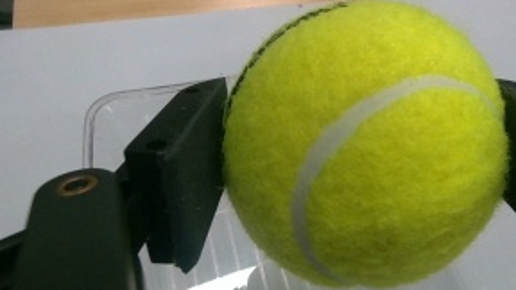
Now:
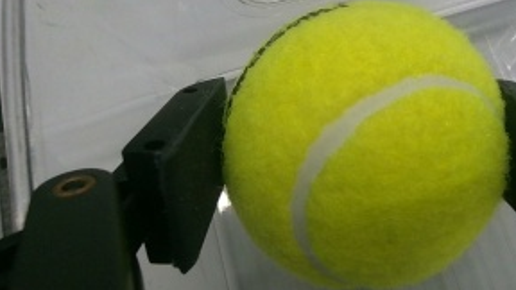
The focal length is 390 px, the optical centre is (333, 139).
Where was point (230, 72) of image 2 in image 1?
hidden
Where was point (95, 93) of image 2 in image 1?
hidden
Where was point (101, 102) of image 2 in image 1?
hidden
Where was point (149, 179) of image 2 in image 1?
on the gripper
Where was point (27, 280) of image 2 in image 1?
on the gripper
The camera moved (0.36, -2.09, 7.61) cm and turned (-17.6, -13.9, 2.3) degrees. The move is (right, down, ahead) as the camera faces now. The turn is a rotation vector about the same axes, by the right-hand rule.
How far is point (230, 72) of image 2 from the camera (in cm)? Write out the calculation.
Same point in image 1: hidden, so can't triangulate
Estimated depth: about 14.3 cm
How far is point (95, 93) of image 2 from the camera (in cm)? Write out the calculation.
Same point in image 1: hidden, so can't triangulate
Estimated depth: about 14.3 cm
